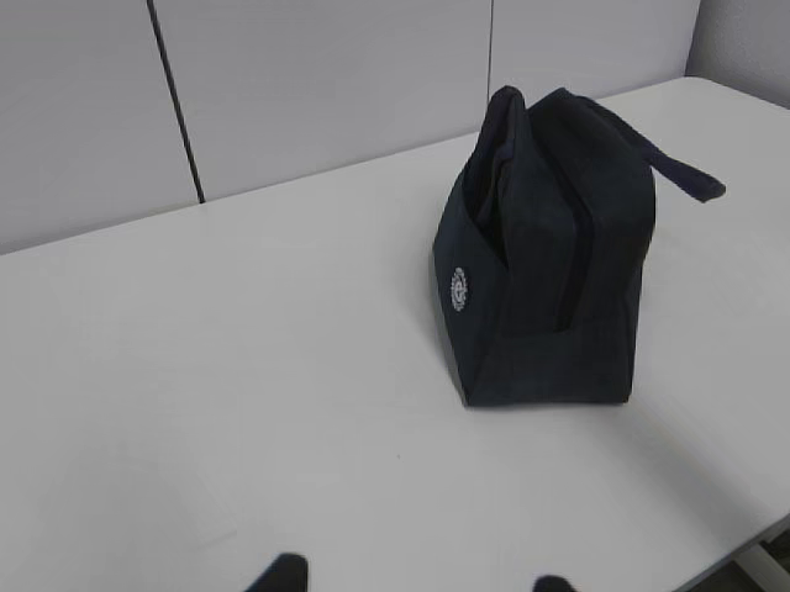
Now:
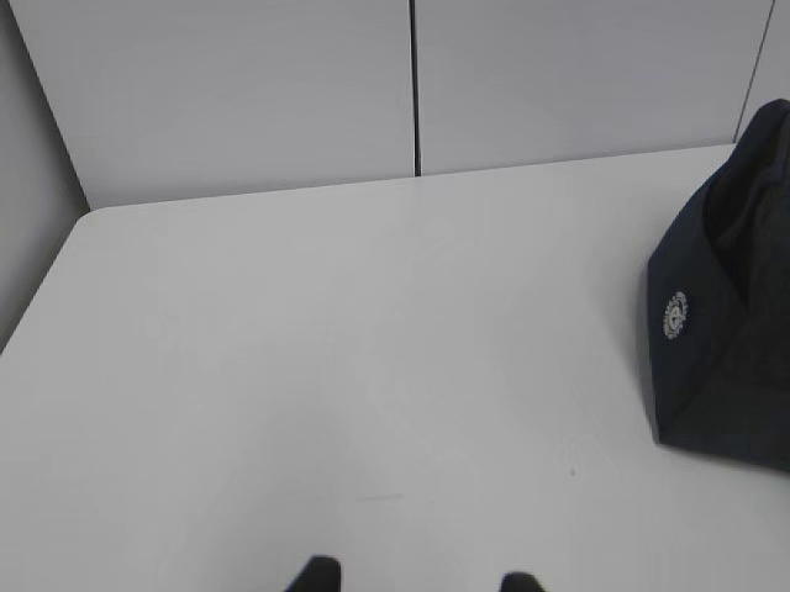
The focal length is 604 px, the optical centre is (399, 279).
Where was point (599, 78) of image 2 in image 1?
[358, 84]
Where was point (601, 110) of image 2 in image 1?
[368, 113]
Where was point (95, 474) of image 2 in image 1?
out of view
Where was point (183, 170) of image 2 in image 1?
out of view
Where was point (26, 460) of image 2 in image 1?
out of view
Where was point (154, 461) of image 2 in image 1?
out of view
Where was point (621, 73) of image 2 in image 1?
[377, 77]
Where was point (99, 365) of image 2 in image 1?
out of view
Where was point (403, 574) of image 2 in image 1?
out of view
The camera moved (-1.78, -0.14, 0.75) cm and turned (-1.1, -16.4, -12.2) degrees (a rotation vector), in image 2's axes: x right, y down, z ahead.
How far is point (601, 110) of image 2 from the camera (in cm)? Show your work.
In image 1: (368, 113)
Lens distortion: small
Without the rotation = (368, 113) rotated by (1.1, 16.4, 12.2) degrees = (582, 110)
Disparity in x = 582 - 601 = -19 px
Pixels from centre = 582 - 399 = 183 px
Depth = (focal length * move right - pixels from centre * move ahead) / disparity = (604 * (-1.78) - 183 * 0.75) / (-19) = (-1075.12 - 137.25) / (-19) = -1212.37 / (-19) = 63.8 cm
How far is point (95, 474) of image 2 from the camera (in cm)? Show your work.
In image 1: out of view, so can't triangulate
Depth ≈ 38.8 cm
